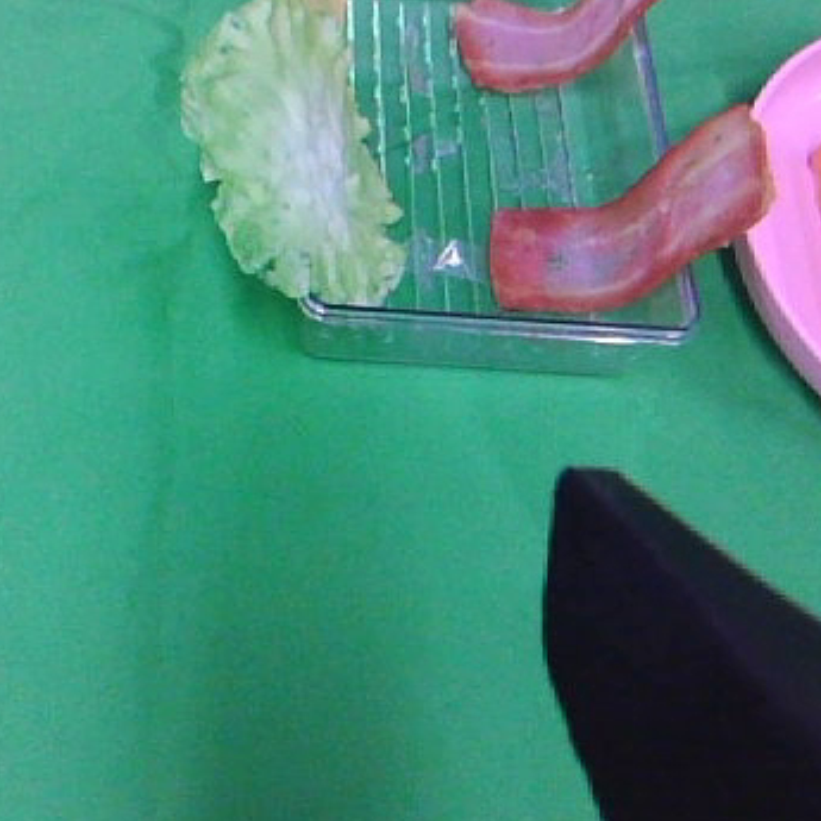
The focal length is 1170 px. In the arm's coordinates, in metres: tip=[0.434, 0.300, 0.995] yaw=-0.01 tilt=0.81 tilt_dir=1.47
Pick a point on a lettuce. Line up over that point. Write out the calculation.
Lettuce: at (303, 205)
Going straight down, the gripper lands at: (138, 727)
Offset right in the image ≈ 0.045 m
Offset up in the image ≈ 0.156 m
Image right, in the arm's axes = (cos(yaw), sin(yaw)) = (cos(-0.01), sin(-0.01)) = (1.000, -0.010)
Image up, in the arm's axes = (-sin(yaw), cos(yaw)) = (0.010, 1.000)
Move = offset right * image right + offset up * image up = 0.045 * (1.000, -0.010) + 0.156 * (0.010, 1.000) = (0.047, 0.156) m
Target = tip + move = (0.434, 0.300) + (0.047, 0.156) = (0.481, 0.456) m
Length of the move = sqrt(0.047^2 + 0.156^2) = 0.163 m
Lined up before the move (within 0.02 m)? 0.163 >= 0.02, so no
